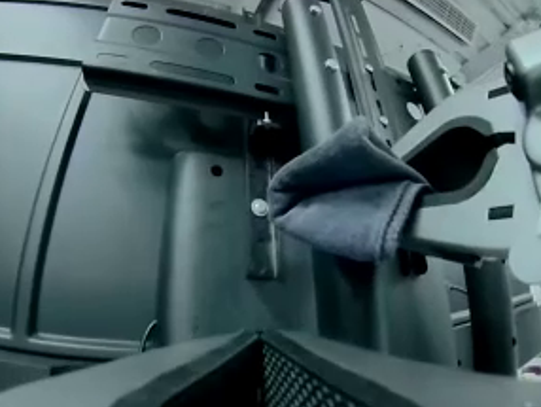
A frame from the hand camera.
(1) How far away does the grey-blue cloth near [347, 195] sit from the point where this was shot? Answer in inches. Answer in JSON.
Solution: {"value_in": 5.7}
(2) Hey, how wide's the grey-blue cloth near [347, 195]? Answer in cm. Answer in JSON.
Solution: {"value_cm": 6.4}
